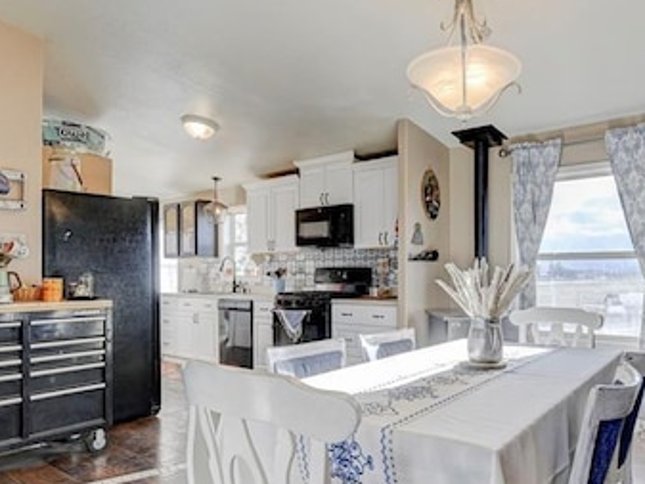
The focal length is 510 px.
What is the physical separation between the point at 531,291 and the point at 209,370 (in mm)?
3575

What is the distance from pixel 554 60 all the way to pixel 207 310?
487cm

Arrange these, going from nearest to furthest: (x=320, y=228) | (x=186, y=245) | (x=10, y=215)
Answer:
(x=10, y=215) → (x=320, y=228) → (x=186, y=245)

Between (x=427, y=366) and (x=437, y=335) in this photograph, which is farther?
(x=437, y=335)

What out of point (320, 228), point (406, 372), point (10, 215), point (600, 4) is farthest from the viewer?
point (320, 228)

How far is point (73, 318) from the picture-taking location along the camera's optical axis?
337 centimetres

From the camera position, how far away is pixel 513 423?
125 centimetres

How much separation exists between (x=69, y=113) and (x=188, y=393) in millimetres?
4755

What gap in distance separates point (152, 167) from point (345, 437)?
6242mm

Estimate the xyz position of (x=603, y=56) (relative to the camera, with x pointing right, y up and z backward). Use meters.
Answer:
(1.71, 1.11, -3.05)

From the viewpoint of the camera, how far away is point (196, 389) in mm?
1114

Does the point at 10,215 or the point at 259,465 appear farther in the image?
the point at 10,215

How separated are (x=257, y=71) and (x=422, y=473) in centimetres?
339

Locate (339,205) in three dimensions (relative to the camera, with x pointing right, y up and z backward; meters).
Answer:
(0.20, 0.34, -5.13)

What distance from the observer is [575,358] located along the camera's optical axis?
2.18 meters

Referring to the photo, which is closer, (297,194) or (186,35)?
(186,35)

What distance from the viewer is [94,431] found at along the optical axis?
11.2ft

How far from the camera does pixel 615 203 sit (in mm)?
3800

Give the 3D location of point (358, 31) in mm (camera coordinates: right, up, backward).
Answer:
(243, 1269, -3274)

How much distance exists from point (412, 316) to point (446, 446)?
10.5 ft

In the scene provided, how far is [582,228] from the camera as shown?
12.9ft

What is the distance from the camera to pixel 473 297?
2.04 metres

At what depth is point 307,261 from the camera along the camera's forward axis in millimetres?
6005
